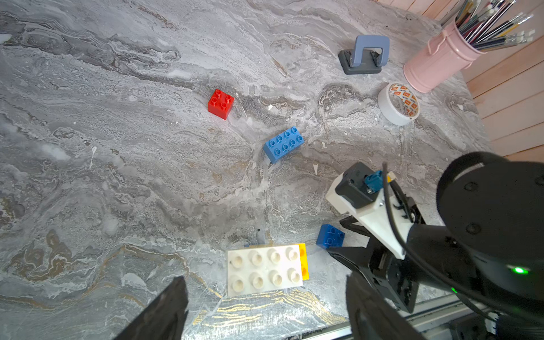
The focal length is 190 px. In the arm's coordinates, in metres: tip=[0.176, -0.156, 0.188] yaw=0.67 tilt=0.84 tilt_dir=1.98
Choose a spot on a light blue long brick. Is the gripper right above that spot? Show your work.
Light blue long brick: at (284, 143)
Going straight down, the gripper lands at: (244, 267)
Error right in the picture ~ 0.071 m
Error up in the picture ~ 0.159 m
Picture right, in the arm's axes = (cos(yaw), sin(yaw)) = (cos(0.67), sin(0.67)) = (0.784, 0.621)
Picture up, in the arm's axes = (-sin(yaw), cos(yaw)) = (-0.621, 0.784)
Move = error right * picture right + error up * picture up = 0.071 * (0.784, 0.621) + 0.159 * (-0.621, 0.784) = (-0.043, 0.169) m
Target = tip + move = (0.176, -0.156) + (-0.043, 0.169) = (0.133, 0.013) m
Distance to move = sqrt((-0.043)**2 + 0.169**2) = 0.174 m
Lined up (within 0.02 m)? 0.174 >= 0.02, so no
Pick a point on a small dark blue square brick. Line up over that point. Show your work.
Small dark blue square brick: at (330, 235)
Going straight down, the gripper lands at: (244, 267)
Error right in the picture ~ 0.141 m
Error up in the picture ~ 0.027 m
Picture right, in the arm's axes = (cos(yaw), sin(yaw)) = (cos(0.67), sin(0.67)) = (0.784, 0.621)
Picture up, in the arm's axes = (-sin(yaw), cos(yaw)) = (-0.621, 0.784)
Move = error right * picture right + error up * picture up = 0.141 * (0.784, 0.621) + 0.027 * (-0.621, 0.784) = (0.094, 0.109) m
Target = tip + move = (0.176, -0.156) + (0.094, 0.109) = (0.270, -0.047) m
Distance to move = sqrt(0.094**2 + 0.109**2) = 0.144 m
Lined up before the move (within 0.02 m)? 0.144 >= 0.02, so no
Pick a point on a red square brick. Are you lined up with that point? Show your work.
Red square brick: at (220, 104)
Going straight down, the gripper lands at: (244, 267)
Error right in the picture ~ -0.032 m
Error up in the picture ~ 0.211 m
Picture right, in the arm's axes = (cos(yaw), sin(yaw)) = (cos(0.67), sin(0.67)) = (0.784, 0.621)
Picture up, in the arm's axes = (-sin(yaw), cos(yaw)) = (-0.621, 0.784)
Move = error right * picture right + error up * picture up = -0.032 * (0.784, 0.621) + 0.211 * (-0.621, 0.784) = (-0.156, 0.146) m
Target = tip + move = (0.176, -0.156) + (-0.156, 0.146) = (0.020, -0.010) m
Distance to move = sqrt((-0.156)**2 + 0.146**2) = 0.214 m
Lined up (within 0.02 m)? 0.214 >= 0.02, so no
